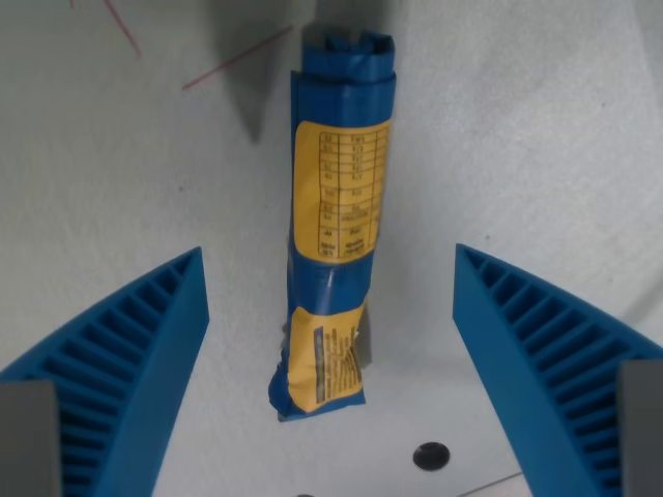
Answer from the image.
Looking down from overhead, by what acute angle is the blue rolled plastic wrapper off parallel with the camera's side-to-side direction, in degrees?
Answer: 88
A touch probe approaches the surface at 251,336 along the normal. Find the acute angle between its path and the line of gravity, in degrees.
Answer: 0
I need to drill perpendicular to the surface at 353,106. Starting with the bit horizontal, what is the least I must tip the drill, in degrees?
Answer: 87
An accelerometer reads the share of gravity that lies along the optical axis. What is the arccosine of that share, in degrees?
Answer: 26
